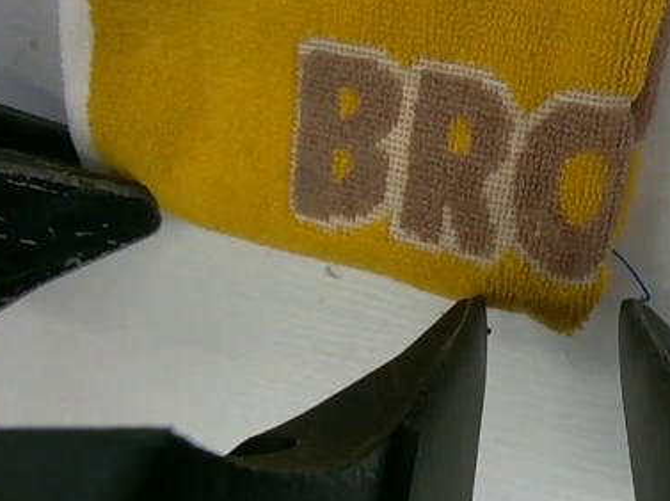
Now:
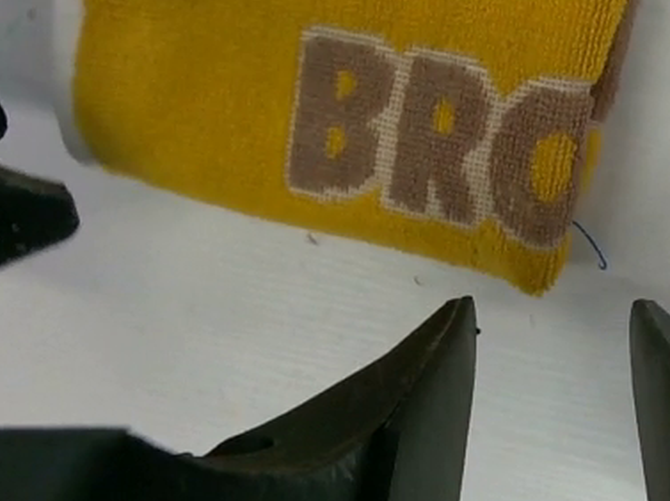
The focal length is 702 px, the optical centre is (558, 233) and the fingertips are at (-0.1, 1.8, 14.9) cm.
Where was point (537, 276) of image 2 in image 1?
[566, 314]
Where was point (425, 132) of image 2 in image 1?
[439, 153]
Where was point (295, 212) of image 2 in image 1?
[302, 241]
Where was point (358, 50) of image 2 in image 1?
[359, 64]
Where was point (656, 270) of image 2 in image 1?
out of view
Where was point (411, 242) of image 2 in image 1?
[422, 276]
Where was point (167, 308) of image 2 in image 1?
[189, 343]
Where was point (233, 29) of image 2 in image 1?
[232, 42]
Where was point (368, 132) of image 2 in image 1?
[377, 154]
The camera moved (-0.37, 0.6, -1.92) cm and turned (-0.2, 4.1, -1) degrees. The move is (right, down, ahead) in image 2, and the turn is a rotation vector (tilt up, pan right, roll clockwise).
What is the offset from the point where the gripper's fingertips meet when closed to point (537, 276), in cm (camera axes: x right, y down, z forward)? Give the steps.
In image 1: (566, 314)
Lens distortion: small
Corrected for the turn = (566, 314) rotated by (0.2, -4.1, 1) degrees = (514, 311)
Disparity in y = 311 - 276 = 35 px
Pixels from centre = 311 - 233 = 78 px
Depth = (focal length · move down - pixels from centre · move ahead) / disparity = (702 · 0.6 - 78 · (-1.92)) / 35 = (421.2 - (-149.76)) / 35 = 570.96 / 35 = 16.3 cm
Right of the camera = (x - centre x) · depth / focal length = (537 - 558) · 16.3 / 702 = -0.5 cm
Down from the camera = (y - centre y) · depth / focal length = (276 - 233) · 16.3 / 702 = 1.0 cm
From the fingertips = (right, down, depth) - fingertips = (-0.5, 1.0, 16.3) - (-0.1, 1.8, 14.9) = (-0.4, -0.8, 1.4) cm
Would the fingertips close on that exact spot? maybe
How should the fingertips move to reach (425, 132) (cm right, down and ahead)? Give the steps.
In image 1: (439, 153)
Lens distortion: small
Corrected for the turn = (439, 153) rotated by (0.2, -4.1, 1) degrees = (388, 147)
Disparity in x = 388 - 425 = -37 px
Pixels from centre = 388 - 558 = -170 px
Depth = (focal length · move right - pixels from centre · move ahead) / disparity = (702 · (-0.37) - (-170) · (-1.92)) / (-37) = (-259.74 - 326.4) / (-37) = -586.14 / (-37) = 15.8 cm
Right of the camera = (x - centre x) · depth / focal length = (425 - 558) · 15.8 / 702 = -3.0 cm
Down from the camera = (y - centre y) · depth / focal length = (132 - 233) · 15.8 / 702 = -2.3 cm
From the fingertips = (right, down, depth) - fingertips = (-3.0, -2.3, 15.8) - (-0.1, 1.8, 14.9) = (-2.9, -4.1, 0.9) cm
Would the fingertips close on that exact spot? no
